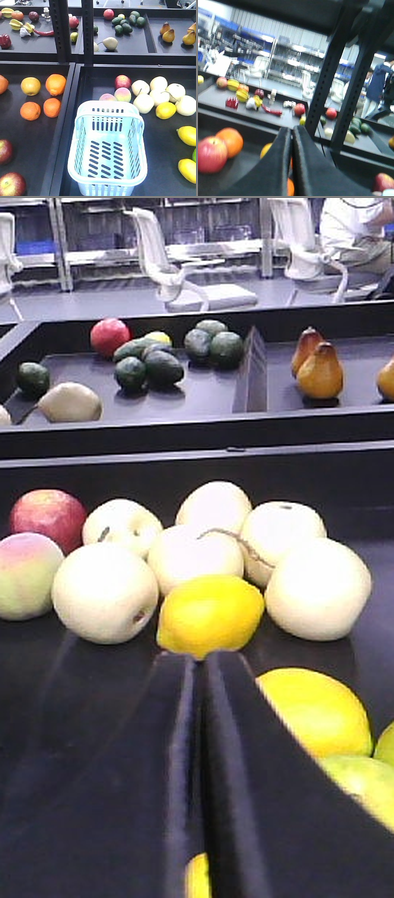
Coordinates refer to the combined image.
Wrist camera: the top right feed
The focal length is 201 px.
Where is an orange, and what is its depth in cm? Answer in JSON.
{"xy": [229, 141], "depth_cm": 64.8}
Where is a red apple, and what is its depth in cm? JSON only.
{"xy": [209, 154], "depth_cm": 54.6}
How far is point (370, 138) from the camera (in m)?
1.392
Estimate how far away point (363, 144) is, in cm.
121.4
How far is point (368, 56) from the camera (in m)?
0.768
